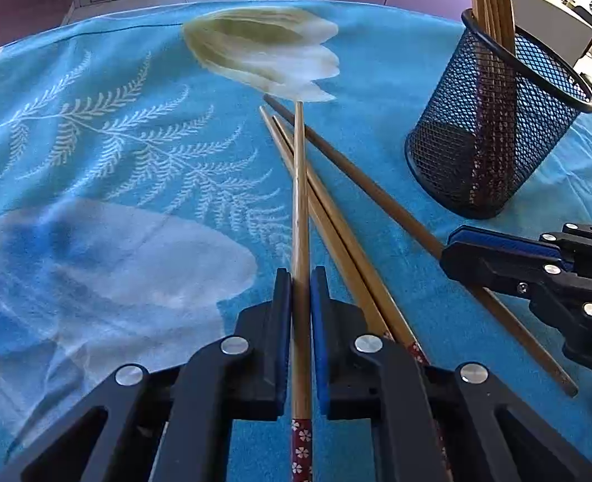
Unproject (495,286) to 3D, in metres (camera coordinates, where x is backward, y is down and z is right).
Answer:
(-0.118, 0.020, 0.078)

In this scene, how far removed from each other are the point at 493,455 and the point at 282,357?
5.5 cm

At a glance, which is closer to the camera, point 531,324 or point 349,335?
point 349,335

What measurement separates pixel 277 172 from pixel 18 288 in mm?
143

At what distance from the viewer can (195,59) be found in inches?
8.24

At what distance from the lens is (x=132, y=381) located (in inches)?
2.68

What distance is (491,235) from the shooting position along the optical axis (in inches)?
5.27

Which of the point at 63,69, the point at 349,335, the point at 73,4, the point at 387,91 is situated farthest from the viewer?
the point at 73,4

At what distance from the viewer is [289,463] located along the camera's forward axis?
109 millimetres

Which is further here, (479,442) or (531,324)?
(531,324)

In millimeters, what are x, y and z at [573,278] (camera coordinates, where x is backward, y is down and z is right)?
(-96, 18, 102)

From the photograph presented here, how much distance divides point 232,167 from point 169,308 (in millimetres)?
80

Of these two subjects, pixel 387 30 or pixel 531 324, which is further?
pixel 387 30

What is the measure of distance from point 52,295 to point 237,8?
0.830 feet

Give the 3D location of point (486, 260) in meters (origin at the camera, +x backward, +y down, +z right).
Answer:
(-0.124, 0.010, 0.077)

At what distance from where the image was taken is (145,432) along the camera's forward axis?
63 mm

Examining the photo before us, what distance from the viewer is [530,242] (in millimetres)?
125

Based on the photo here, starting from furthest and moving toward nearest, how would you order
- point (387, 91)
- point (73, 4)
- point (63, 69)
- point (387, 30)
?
point (73, 4) → point (387, 30) → point (387, 91) → point (63, 69)

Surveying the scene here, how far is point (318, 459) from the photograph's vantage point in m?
0.111

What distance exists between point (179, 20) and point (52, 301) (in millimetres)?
219

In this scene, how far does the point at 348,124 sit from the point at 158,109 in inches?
4.66

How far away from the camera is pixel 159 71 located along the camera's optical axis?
0.196 m

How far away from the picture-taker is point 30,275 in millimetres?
119
